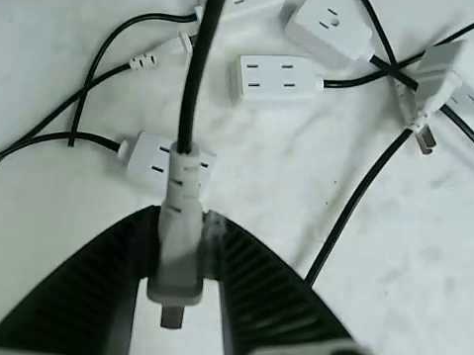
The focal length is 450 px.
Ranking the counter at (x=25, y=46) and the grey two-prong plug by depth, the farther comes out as the counter.
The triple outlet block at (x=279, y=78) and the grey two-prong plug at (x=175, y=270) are 0.19 m apart.
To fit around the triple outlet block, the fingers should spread 0.03 m.
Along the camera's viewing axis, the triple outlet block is 0.28 m out.
